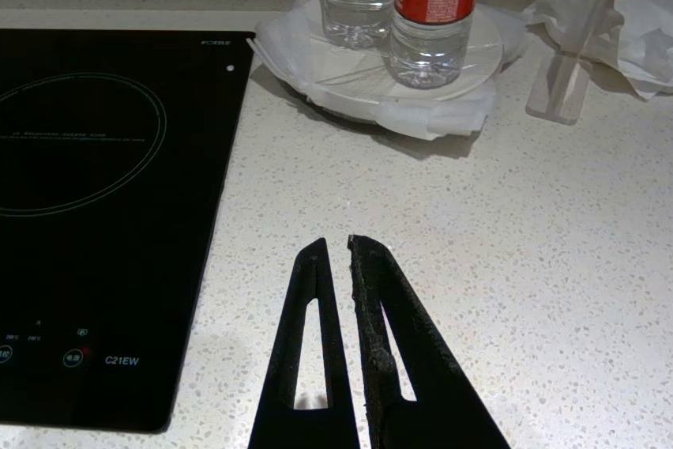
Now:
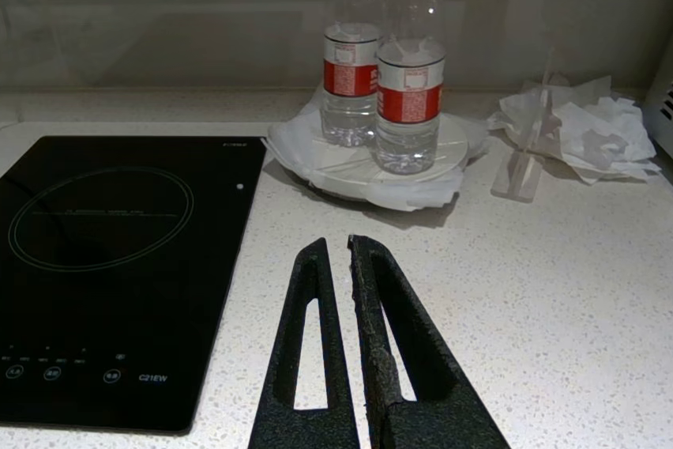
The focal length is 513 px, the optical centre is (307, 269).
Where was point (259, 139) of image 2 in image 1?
[245, 38]
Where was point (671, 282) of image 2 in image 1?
out of view
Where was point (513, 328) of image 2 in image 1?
[549, 294]
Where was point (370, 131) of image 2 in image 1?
[382, 29]
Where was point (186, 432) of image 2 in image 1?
[164, 428]
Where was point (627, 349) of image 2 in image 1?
out of view
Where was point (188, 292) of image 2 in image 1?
[162, 244]
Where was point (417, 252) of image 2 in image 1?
[436, 191]
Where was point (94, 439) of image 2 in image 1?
[56, 438]
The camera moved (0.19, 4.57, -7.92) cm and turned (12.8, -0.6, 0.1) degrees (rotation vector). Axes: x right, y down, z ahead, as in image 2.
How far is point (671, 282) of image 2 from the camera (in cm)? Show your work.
In image 1: out of view, so can't triangulate
Depth ≈ 44.8 cm
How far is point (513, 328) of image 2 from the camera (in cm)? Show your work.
In image 1: (549, 294)
Lens distortion: small
Corrected for the turn = (549, 294) rotated by (-12.8, 0.6, -0.1) degrees = (565, 412)
Shift in y = 412 − 328 = 84 px
Pixels from centre = 412 − 269 = 143 px
Depth = (focal length × move down − pixels from centre × move ahead) ÷ shift = (513 × 4.57 − 143 × (-7.92)) ÷ 84 = (2344.41 − (-1132.56)) ÷ 84 = 3476.97 ÷ 84 = 41.4 cm
